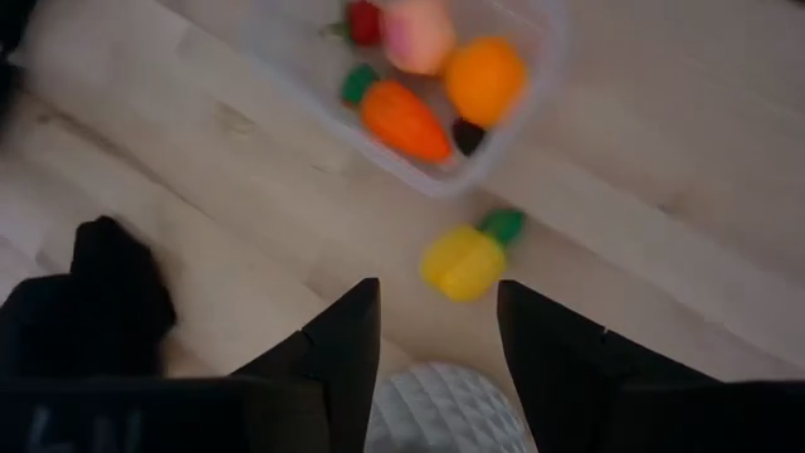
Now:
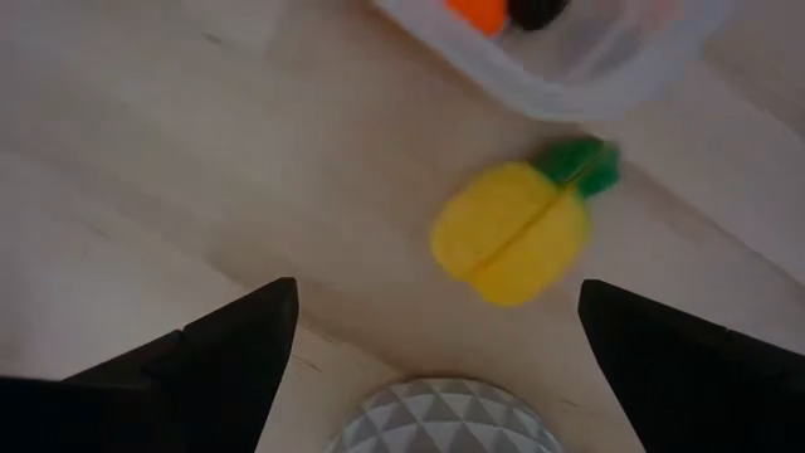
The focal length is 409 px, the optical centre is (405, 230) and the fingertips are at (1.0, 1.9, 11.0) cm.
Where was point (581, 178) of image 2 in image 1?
[494, 229]
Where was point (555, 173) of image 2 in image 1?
[481, 228]
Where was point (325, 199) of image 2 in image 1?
[368, 247]
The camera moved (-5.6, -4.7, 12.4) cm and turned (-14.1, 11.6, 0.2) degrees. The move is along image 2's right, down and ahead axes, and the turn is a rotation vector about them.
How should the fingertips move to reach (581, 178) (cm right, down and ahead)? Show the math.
Same point in image 1: (494, 229)
Lens distortion: small
Without the rotation = (494, 229) rotated by (14.1, -11.6, -0.2) degrees = (411, 127)
Shift in x = 411 - 581 = -170 px
Pixels from centre = 411 - 405 = 6 px
Depth = (focal length × move right - pixels from centre × move ahead) / shift = (409 × (-5.6) - 6 × 12.4) / (-170) = (-2290.4 - 74.4) / (-170) = -2364.8 / (-170) = 13.9 cm
Right of the camera = (x - centre x) × depth / focal length = (581 - 405) × 13.9 / 409 = 6.0 cm
Down from the camera = (y - centre y) × depth / focal length = (178 - 230) × 13.9 / 409 = -1.8 cm
From the fingertips = (right, down, depth) - fingertips = (6.0, -1.8, 13.9) - (1.0, 1.9, 11.0) = (5.0, -3.7, 2.9) cm
Between the fingers? no
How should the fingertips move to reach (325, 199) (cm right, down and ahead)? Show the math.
Same point in image 1: (368, 247)
Lens distortion: small
Without the rotation = (368, 247) rotated by (14.1, -11.6, -0.2) degrees = (279, 144)
Shift in y = 144 - 199 = -55 px
Pixels from centre = 144 - 230 = -86 px
Depth = (focal length × move down - pixels from centre × move ahead) / shift = (409 × (-4.7) - (-86) × 12.4) / (-55) = (-1922.3 - (-1066.4)) / (-55) = -855.9 / (-55) = 15.6 cm
Right of the camera = (x - centre x) × depth / focal length = (325 - 405) × 15.6 / 409 = -3.1 cm
Down from the camera = (y - centre y) × depth / focal length = (199 - 230) × 15.6 / 409 = -1.2 cm
From the fingertips = (right, down, depth) - fingertips = (-3.1, -1.2, 15.6) - (1.0, 1.9, 11.0) = (-4.1, -3.1, 4.6) cm
Between the fingers? no
